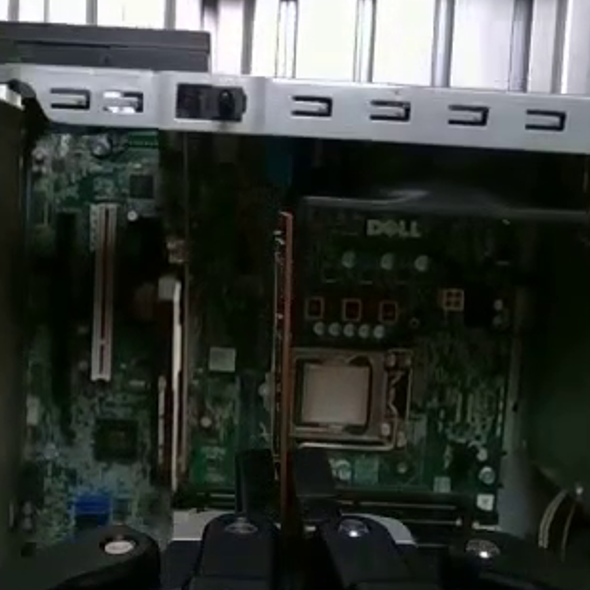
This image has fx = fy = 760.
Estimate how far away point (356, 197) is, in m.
0.233
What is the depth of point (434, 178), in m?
0.232
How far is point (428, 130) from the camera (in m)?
0.214
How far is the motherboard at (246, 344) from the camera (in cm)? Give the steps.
Real size ≈ 24.6 cm
Endpoints: (28, 336), (515, 354)
Size in the image = √((515 − 28)² + (354 − 336)²) = 487 px
Depth = focal length × real size ÷ size in the image = 760 × 24.6 ÷ 487 = 38.4 cm
